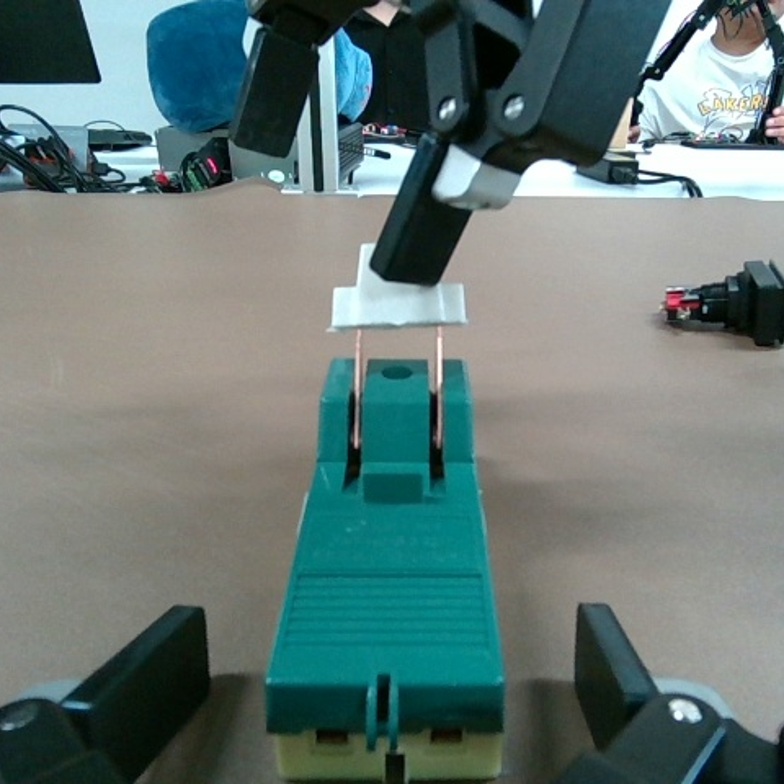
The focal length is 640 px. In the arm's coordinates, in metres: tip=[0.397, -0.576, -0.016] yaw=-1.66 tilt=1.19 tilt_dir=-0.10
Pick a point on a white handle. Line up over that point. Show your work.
White handle: pixel (399, 307)
Where the gripper would land: (388, 638)
Offset right in the picture ≈ 0.001 m
Offset up in the picture ≈ 0.058 m
Picture right, in the arm's axes = (cos(yaw), sin(yaw)) = (cos(-1.66), sin(-1.66)) = (-0.089, -0.996)
Picture up, in the arm's axes = (-sin(yaw), cos(yaw)) = (0.996, -0.089)
Move = offset right * picture right + offset up * picture up = 0.001 * (-0.089, -0.996) + 0.058 * (0.996, -0.089) = (0.058, -0.006) m
New position = tip + move = (0.397, -0.576) + (0.058, -0.006) = (0.455, -0.582) m
Length of the move = sqrt(0.058^2 + (-0.006)^2) = 0.058 m
Lined up before the move (within 0.02 m)? 0.058 >= 0.02, so no
